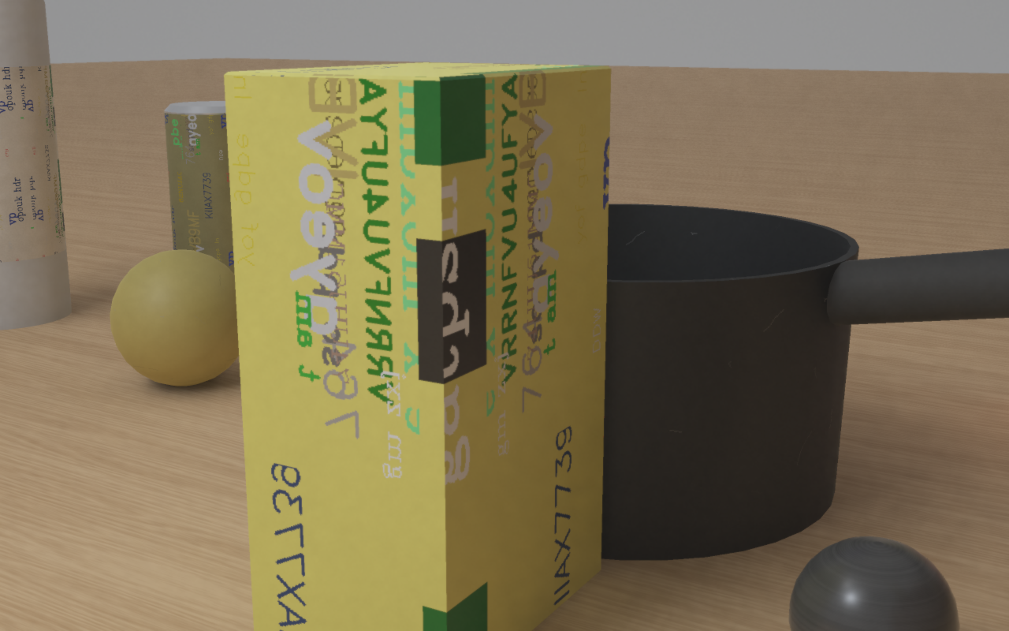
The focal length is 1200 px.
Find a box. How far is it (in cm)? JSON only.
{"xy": [420, 340], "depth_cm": 29.3}
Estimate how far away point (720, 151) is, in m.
1.694
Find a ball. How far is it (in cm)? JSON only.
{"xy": [176, 318], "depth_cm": 55.6}
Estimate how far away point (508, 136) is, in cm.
30.5
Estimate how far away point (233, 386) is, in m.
0.591
